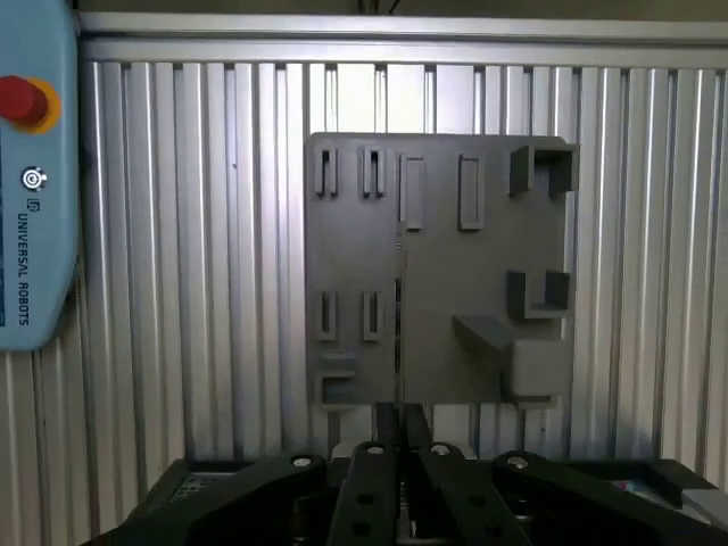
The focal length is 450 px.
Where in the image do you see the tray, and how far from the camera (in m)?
(443,261), 0.357 m

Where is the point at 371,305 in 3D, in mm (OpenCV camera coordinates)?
(7, 22, 358)

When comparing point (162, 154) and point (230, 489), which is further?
point (162, 154)

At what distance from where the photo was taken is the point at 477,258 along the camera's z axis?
358mm

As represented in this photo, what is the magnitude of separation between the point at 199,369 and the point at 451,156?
0.26m

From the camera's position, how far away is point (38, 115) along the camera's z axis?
0.31 meters

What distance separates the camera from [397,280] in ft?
1.17

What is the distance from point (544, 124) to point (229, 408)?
0.35m

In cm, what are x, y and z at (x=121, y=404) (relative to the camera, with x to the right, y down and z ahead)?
(-19.7, 10.3, 36.1)

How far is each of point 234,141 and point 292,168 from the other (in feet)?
0.17

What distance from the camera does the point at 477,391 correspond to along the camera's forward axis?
1.211ft

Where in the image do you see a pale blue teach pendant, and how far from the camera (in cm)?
(34, 228), 31.4 cm

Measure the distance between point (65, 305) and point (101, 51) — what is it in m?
0.20

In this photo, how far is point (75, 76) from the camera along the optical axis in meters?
0.32

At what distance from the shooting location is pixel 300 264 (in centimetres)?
36.0

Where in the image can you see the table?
[204,284]

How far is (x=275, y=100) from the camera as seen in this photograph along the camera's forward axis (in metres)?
0.35

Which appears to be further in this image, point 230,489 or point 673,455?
point 673,455

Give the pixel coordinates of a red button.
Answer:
[19,100]

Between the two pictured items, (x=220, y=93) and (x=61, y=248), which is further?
(x=220, y=93)

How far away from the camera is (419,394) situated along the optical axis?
36.8 centimetres
